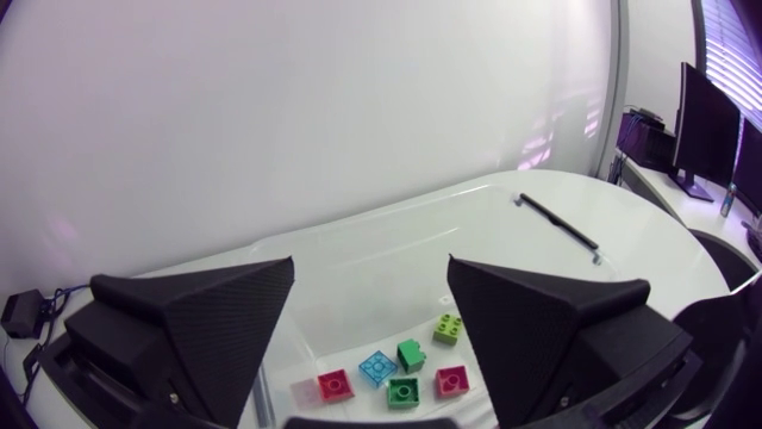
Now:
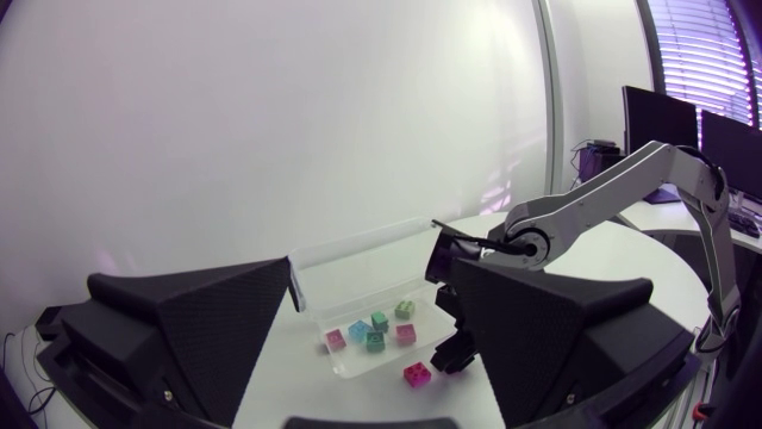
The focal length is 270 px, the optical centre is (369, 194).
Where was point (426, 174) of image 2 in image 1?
[468, 110]
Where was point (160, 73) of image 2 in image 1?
out of view
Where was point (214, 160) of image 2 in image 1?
[157, 80]
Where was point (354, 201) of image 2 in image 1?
[369, 140]
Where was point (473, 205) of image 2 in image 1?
[513, 156]
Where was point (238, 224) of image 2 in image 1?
[194, 175]
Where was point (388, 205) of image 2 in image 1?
[416, 147]
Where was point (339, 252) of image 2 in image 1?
[351, 248]
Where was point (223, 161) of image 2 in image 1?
[169, 80]
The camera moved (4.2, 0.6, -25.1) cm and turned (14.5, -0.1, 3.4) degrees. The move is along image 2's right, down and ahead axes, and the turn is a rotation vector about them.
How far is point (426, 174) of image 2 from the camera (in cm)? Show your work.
Match in image 1: (468, 110)
Lens distortion: too large to triangulate
Estimated depth ≈ 88.0 cm
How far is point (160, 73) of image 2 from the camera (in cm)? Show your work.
Match in image 1: out of view, so can't triangulate
Estimated depth ≈ 45.7 cm
